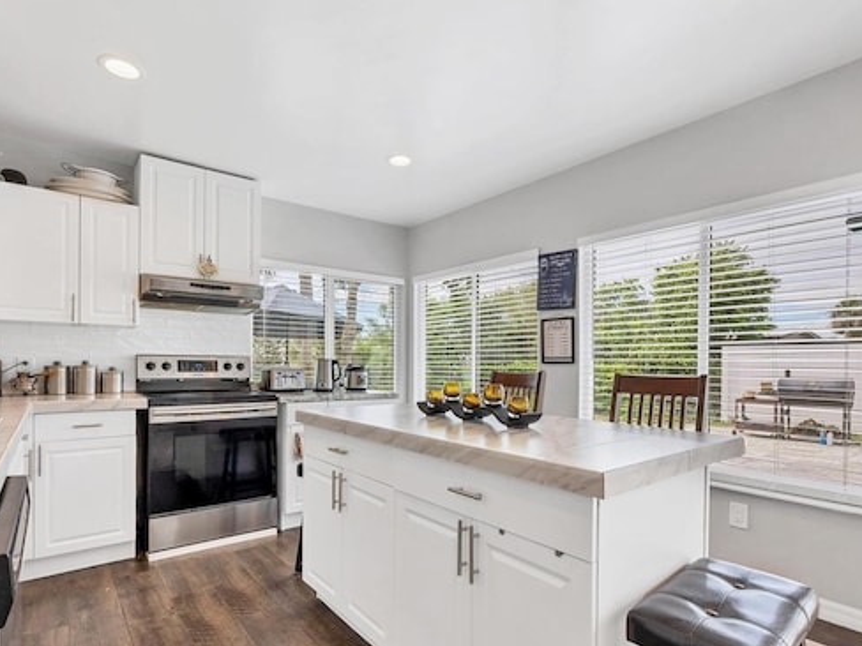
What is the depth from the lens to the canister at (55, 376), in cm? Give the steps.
Edges: (56, 360), (56, 396)
True size across the line of sight ≈ 21.9 cm
Size in the image = 396 − 360 = 36 px
Focal length ≈ 490 px
Depth = focal length × true size ÷ size in the image = 490 × 21.9 ÷ 36 = 298.1 cm
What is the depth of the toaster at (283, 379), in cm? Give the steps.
Edges: (261, 379), (306, 379)
True size across the line of sight ≈ 36.6 cm
Size in the image = 306 − 261 = 45 px
Depth = focal length × true size ÷ size in the image = 490 × 36.6 ÷ 45 = 398.5 cm
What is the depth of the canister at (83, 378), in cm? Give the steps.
Edges: (83, 360), (83, 396)
True size across the line of sight ≈ 23.1 cm
Size in the image = 396 − 360 = 36 px
Depth = focal length × true size ÷ size in the image = 490 × 23.1 ÷ 36 = 314.4 cm
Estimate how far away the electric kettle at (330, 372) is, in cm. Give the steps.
Edges: (328, 357), (328, 392)
True size across the line of sight ≈ 29.1 cm
Size in the image = 392 − 357 = 35 px
Depth = focal length × true size ÷ size in the image = 490 × 29.1 ÷ 35 = 407.4 cm
